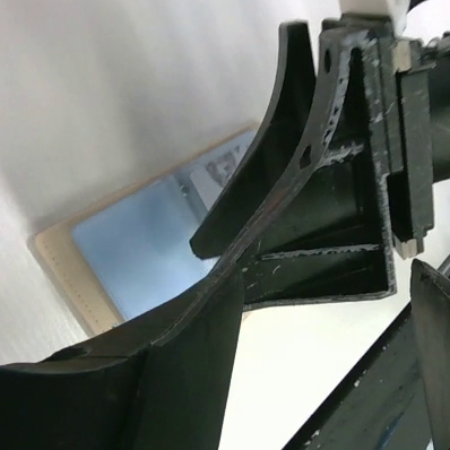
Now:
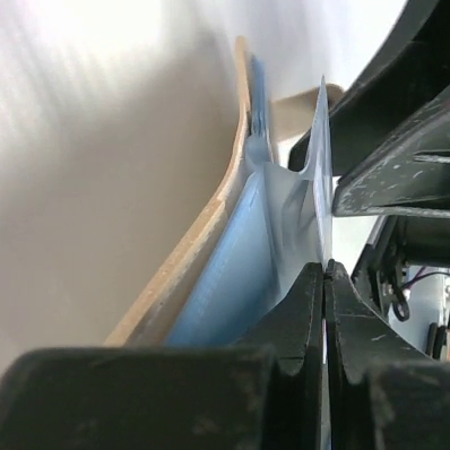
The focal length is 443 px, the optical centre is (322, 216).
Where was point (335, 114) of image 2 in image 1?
moved
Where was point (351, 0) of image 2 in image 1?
hidden
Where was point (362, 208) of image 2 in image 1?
moved
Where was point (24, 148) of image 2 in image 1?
[129, 177]
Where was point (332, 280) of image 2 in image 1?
on the gripper
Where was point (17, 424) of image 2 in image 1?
on the gripper
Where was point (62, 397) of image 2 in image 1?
on the gripper
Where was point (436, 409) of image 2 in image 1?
on the gripper
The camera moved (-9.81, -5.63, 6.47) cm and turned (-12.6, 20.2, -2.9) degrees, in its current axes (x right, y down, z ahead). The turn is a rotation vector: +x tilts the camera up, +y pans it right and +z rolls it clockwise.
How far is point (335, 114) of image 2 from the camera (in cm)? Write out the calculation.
Match in image 1: it moved, so can't triangulate
Estimated depth ~ 17.8 cm
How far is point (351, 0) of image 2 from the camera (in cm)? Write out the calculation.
Match in image 1: hidden, so can't triangulate
Estimated depth ~ 32.5 cm
